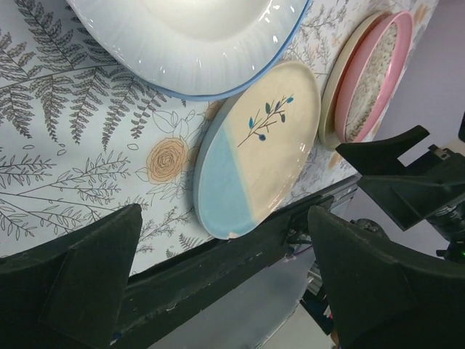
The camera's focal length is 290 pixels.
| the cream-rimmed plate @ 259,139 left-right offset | Right 34 mm |
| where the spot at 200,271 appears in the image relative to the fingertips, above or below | Below |
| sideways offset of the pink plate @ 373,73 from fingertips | Right 224 mm |
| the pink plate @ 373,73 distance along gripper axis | 317 mm |
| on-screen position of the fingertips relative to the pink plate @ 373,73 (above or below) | Below |
